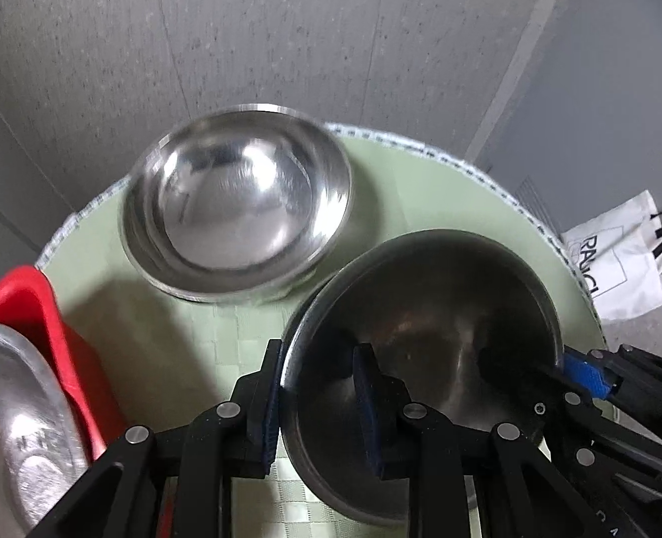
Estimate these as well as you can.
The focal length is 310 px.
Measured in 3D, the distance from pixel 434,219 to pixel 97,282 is 0.298 m.
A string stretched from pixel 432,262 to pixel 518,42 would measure 1.016 m.
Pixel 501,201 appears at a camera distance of 0.282 m.
